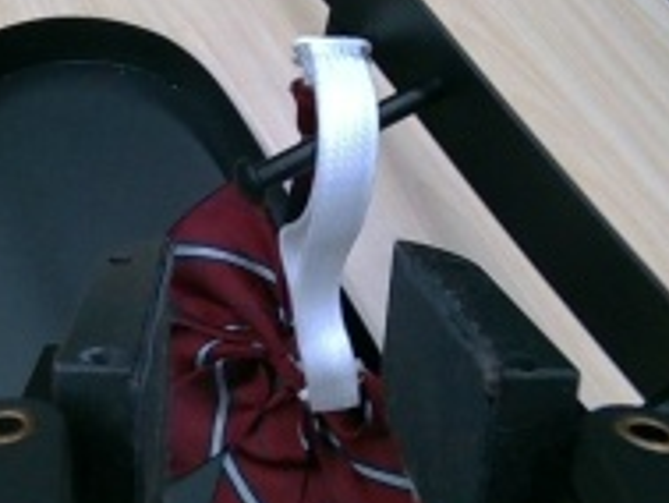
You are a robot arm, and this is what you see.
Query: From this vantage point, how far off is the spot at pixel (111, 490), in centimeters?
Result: 7.2 centimeters
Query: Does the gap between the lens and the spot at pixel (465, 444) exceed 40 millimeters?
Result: yes
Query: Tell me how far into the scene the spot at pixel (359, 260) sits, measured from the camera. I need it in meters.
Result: 0.335 meters
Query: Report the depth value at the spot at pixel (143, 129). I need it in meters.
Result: 0.341 meters
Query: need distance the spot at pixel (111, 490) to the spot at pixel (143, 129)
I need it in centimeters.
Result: 28.8 centimeters
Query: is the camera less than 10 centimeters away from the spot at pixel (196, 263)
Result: no
